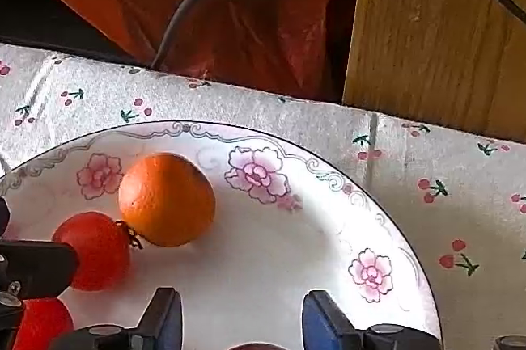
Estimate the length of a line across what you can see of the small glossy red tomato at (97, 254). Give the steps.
Real size ≈ 2.9 cm
Edge pixels: (80, 213), (111, 287)
Size in the image = sqrt((111 - 80)^2 + (287 - 213)^2) = 80 px
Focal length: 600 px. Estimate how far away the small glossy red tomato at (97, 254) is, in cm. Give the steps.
Distance = focal length * real size / size in the image = 600 * 2.9 / 80 = 21.8 cm
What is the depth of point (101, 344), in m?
0.10
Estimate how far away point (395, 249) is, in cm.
19.4
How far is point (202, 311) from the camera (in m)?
0.21
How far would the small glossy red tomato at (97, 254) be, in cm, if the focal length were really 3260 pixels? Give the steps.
Distance = focal length * real size / size in the image = 3260 * 2.9 / 80 = 118.2 cm
